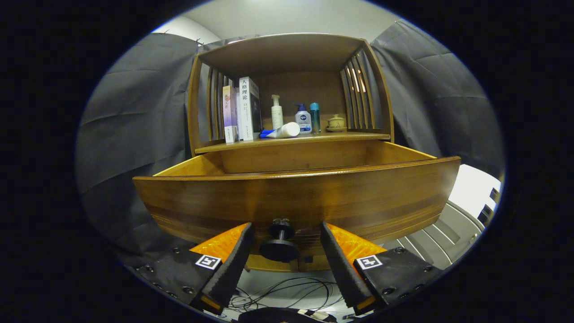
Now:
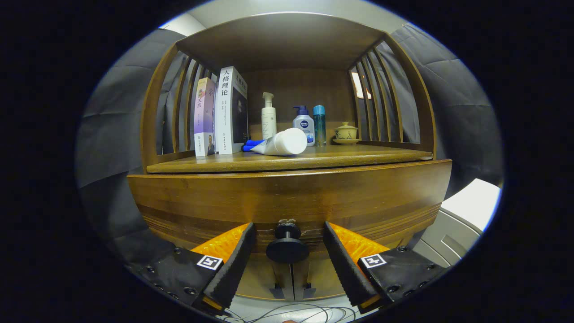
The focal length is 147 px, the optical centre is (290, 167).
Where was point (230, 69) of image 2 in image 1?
[247, 79]
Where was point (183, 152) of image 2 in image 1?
[216, 140]
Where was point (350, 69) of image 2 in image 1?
[341, 70]
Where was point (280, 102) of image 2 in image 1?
[285, 100]
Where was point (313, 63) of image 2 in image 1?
[310, 67]
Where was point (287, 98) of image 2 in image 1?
[291, 96]
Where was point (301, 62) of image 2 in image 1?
[299, 67]
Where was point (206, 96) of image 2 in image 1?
[230, 99]
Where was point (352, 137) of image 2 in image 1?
[341, 125]
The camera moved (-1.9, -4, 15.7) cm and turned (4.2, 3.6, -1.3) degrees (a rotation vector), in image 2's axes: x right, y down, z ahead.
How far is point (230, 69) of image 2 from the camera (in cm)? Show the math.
Match in image 1: (247, 79)
Lens distortion: too large to triangulate
Depth ≈ 26.9 cm
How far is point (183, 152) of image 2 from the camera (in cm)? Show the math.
Match in image 1: (216, 140)
Lens distortion: too large to triangulate
Depth ≈ 29.6 cm
